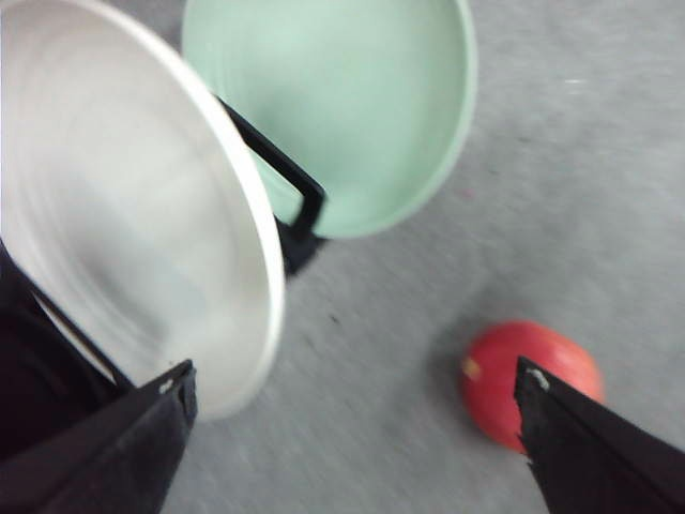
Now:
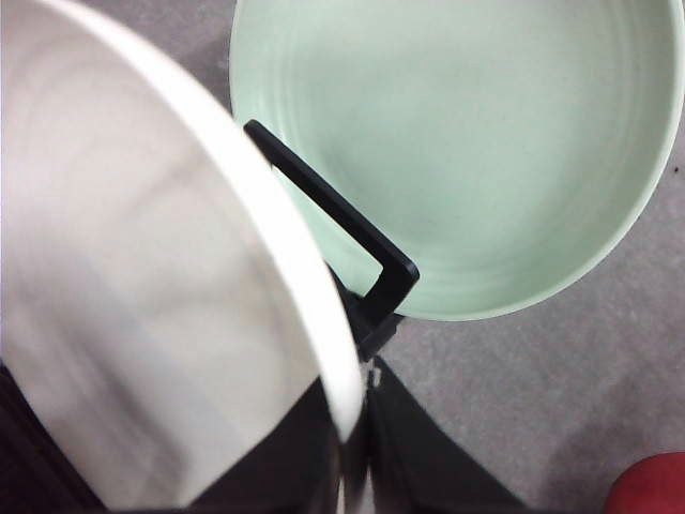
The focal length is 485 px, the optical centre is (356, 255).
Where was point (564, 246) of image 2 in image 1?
[422, 174]
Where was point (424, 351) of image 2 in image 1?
[339, 270]
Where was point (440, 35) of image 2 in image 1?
[335, 33]
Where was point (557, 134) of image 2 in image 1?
[413, 99]
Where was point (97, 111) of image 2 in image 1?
[107, 70]
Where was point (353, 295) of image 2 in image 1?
[285, 224]
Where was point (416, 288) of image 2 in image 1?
[329, 217]
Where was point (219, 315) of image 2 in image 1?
[190, 201]
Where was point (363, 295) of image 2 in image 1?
[291, 225]
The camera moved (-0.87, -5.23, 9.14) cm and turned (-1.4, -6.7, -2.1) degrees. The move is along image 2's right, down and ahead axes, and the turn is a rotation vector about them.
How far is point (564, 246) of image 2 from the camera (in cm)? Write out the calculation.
Same point in image 1: (422, 174)
Lens distortion: small
Corrected for the turn = (422, 174) rotated by (1.4, 6.7, 2.1) degrees = (485, 163)
Parallax in y = 163 - 246 = -83 px
Pixels from centre = 163 - 255 = -92 px
Depth = (focal length * move down - pixels from centre * move ahead) / parallax = (485 * (-5.23) - (-92) * 9.14) / (-83) = (-2536.55 - (-840.88)) / (-83) = -1695.67 / (-83) = 20.4 cm
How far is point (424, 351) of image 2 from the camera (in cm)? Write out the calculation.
Same point in image 1: (339, 270)
Lens distortion: small
Corrected for the turn = (339, 270) rotated by (1.4, 6.7, 2.1) degrees = (395, 259)
Parallax in y = 259 - 351 = -92 px
Pixels from centre = 259 - 255 = 4 px
Depth = (focal length * move down - pixels from centre * move ahead) / parallax = (485 * (-5.23) - 4 * 9.14) / (-92) = (-2536.55 - 36.56) / (-92) = -2573.11 / (-92) = 28.0 cm
